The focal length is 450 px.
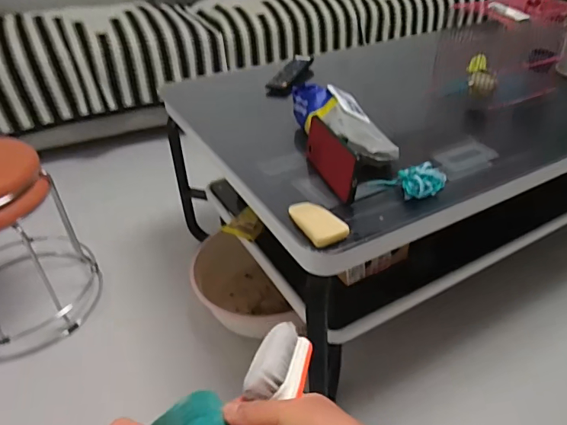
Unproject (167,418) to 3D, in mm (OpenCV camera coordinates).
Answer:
(-79, 141, 313)

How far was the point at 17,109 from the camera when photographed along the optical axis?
1429mm

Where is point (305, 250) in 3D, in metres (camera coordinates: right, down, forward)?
(0.029, 0.048, 0.577)

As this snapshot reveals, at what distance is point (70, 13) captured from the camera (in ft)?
5.324

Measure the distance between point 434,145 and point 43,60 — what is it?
1188mm

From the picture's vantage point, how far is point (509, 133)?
3.547 feet

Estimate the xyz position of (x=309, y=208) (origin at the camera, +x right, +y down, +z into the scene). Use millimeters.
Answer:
(35, -6, 616)

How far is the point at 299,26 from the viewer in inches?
68.15

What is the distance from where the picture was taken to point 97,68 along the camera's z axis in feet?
4.878

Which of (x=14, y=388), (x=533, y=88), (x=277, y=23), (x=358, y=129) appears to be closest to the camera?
(x=358, y=129)

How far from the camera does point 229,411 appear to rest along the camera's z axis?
1.086 feet

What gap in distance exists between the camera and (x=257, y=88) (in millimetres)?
996

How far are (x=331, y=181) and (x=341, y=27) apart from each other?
52.32 inches

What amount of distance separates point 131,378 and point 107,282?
242mm

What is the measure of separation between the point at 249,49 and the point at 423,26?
0.746m

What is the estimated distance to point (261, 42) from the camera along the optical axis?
1.690 meters

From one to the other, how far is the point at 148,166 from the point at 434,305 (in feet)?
3.165

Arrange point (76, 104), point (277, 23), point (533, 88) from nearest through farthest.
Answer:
point (533, 88) < point (76, 104) < point (277, 23)

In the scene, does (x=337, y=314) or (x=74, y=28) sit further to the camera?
(x=74, y=28)

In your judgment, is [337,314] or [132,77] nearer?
[337,314]

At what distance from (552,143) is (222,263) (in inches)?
34.15

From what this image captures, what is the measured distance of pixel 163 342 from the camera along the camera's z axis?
3.691ft

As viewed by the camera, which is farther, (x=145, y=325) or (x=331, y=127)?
(x=145, y=325)
